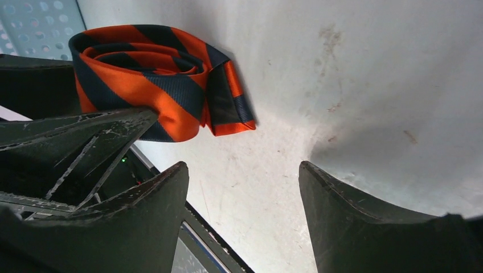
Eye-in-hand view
What is the depth value of the fabric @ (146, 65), in inches? Round it. Answer in a sentence.
Along the camera's viewing axis, the fabric is 6 in out.
Is the tool tip left of the fabric? Write 1 for yes and 0 for no.
0
